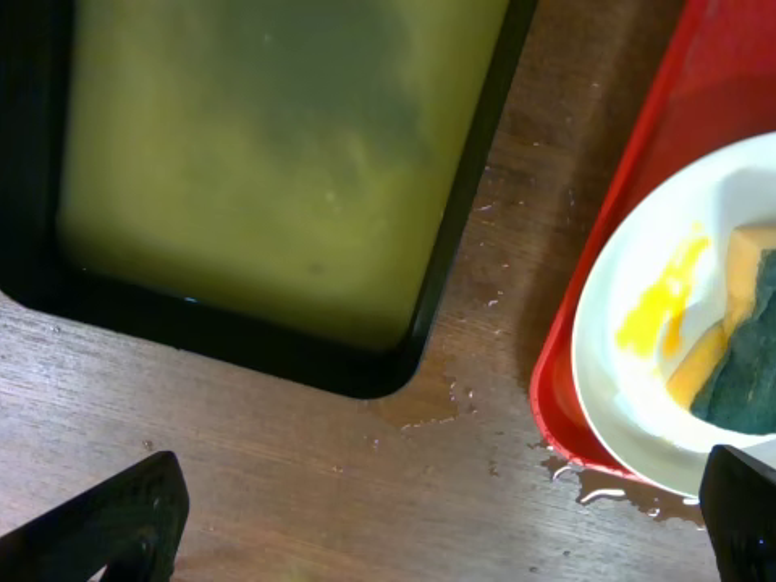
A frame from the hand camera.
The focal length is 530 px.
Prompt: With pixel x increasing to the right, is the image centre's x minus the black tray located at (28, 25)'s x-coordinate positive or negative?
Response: positive

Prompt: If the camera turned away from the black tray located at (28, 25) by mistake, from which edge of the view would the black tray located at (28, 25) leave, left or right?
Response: left

